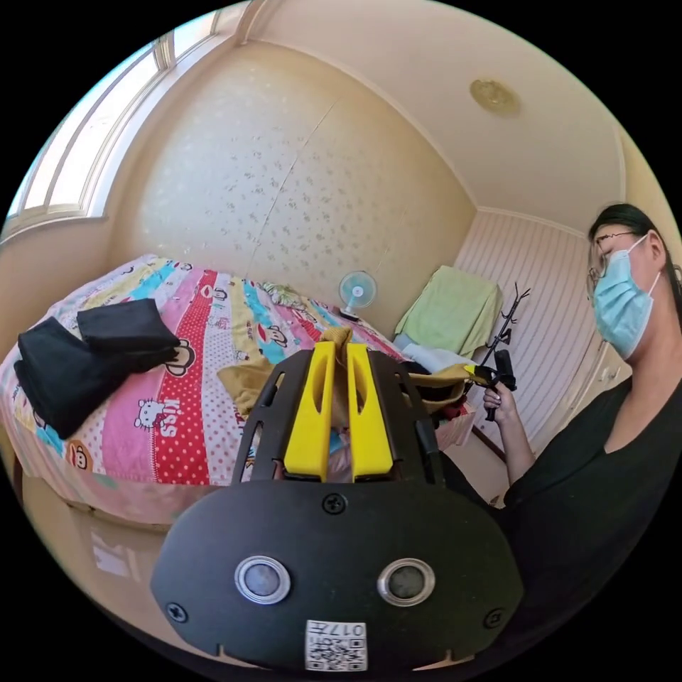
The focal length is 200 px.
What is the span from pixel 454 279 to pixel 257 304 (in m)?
2.421

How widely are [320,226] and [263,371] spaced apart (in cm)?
165.1

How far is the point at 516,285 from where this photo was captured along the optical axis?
2001mm

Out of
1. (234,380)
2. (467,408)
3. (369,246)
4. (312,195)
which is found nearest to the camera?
(234,380)

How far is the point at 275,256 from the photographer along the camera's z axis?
1682mm

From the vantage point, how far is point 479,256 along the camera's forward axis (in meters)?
2.440

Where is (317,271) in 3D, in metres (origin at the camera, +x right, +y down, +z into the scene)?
(-0.276, -0.782, 1.930)

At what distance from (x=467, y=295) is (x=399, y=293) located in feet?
2.920

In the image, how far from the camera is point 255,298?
1.351m

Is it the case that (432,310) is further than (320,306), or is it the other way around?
(432,310)

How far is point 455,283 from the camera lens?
2344mm

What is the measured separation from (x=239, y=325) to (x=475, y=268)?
10.315 feet

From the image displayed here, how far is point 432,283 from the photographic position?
258.3 cm

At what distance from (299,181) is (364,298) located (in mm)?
1290

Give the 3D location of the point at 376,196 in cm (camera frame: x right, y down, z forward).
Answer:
(33.4, -161.2, 174.4)

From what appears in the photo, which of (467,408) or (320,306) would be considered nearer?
(467,408)

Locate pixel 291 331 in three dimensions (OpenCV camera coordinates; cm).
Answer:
(-30.1, -10.2, 111.6)

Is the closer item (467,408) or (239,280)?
(467,408)

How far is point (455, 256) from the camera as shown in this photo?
265.8cm

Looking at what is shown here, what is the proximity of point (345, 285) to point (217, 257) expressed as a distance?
1239 millimetres

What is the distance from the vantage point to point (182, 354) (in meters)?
0.534

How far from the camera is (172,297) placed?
2.612 feet

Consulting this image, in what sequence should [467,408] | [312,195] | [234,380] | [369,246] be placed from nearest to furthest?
[234,380]
[467,408]
[312,195]
[369,246]
